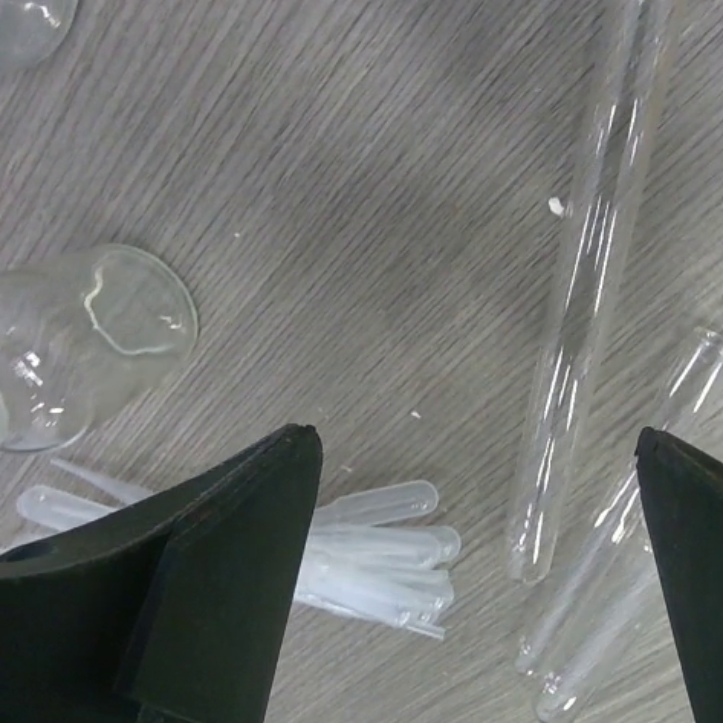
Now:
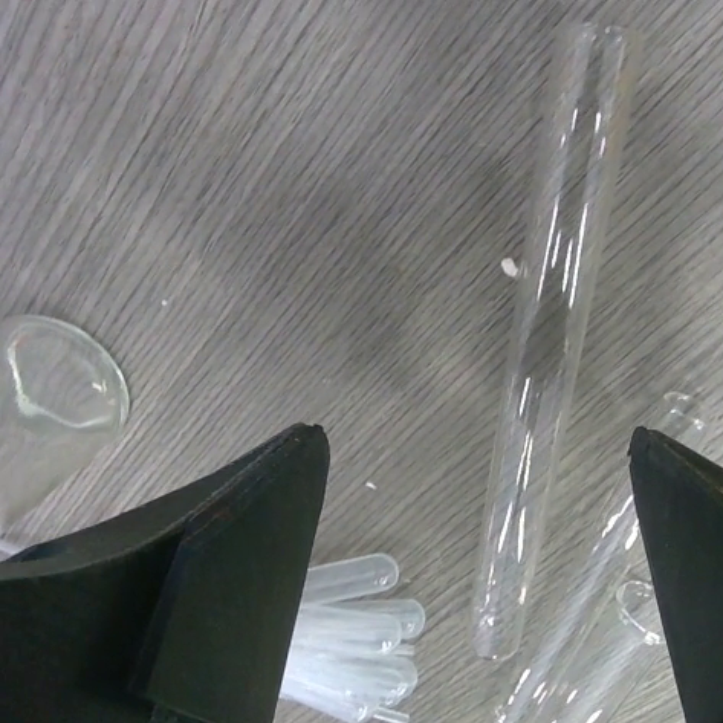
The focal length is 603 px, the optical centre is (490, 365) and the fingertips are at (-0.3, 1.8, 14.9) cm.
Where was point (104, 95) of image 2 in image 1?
[198, 41]
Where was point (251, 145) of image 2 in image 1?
[327, 88]
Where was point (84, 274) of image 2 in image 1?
[166, 207]
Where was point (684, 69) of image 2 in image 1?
[722, 23]
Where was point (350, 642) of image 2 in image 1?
[393, 558]
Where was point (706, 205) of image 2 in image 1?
out of view
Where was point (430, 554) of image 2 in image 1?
[467, 483]
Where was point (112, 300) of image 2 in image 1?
[189, 231]
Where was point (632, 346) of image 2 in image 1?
[665, 282]
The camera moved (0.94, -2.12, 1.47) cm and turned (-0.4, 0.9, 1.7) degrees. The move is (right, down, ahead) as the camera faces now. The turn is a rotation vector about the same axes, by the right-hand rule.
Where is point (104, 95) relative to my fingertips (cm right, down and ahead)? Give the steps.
In image 1: (198, 41)
Lens distortion: small
Without the rotation = (198, 41) rotated by (0.4, -0.9, -1.7) degrees = (175, 42)
Disparity in x = 175 - 104 = 71 px
Pixels from centre = 175 - 490 = -315 px
Depth = (focal length × move right - pixels from centre × move ahead) / disparity = (603 × 0.94 - (-315) × 1.47) / 71 = (566.82 - (-463.05)) / 71 = 1029.87 / 71 = 14.5 cm
Right of the camera ≈ -9.4 cm
Down from the camera ≈ -6.6 cm
Offset = (right, down, depth) - fingertips = (-9.4, -6.6, 14.5) - (-0.3, 1.8, 14.9) = (-9.1, -8.4, -0.4) cm
Between the fingers? no
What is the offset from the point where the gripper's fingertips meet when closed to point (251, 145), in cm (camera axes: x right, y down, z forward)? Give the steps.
In image 1: (327, 88)
Lens distortion: small
Without the rotation = (327, 88) rotated by (0.4, -0.9, -1.7) degrees = (308, 87)
Disparity in y = 87 - 145 = -58 px
Pixels from centre = 87 - 365 = -278 px
Depth = (focal length × move down - pixels from centre × move ahead) / disparity = (603 × (-2.12) - (-278) × 1.47) / (-58) = (-1278.36 - (-408.66)) / (-58) = -869.7 / (-58) = 15.0 cm
Right of the camera = (x - centre x) × depth / focal length = (251 - 490) × 15.0 / 603 = -5.9 cm
Down from the camera = (y - centre y) × depth / focal length = (145 - 365) × 15.0 / 603 = -5.5 cm
Offset = (right, down, depth) - fingertips = (-5.9, -5.5, 15.0) - (-0.3, 1.8, 14.9) = (-5.6, -7.3, 0.1) cm
Between the fingers? no
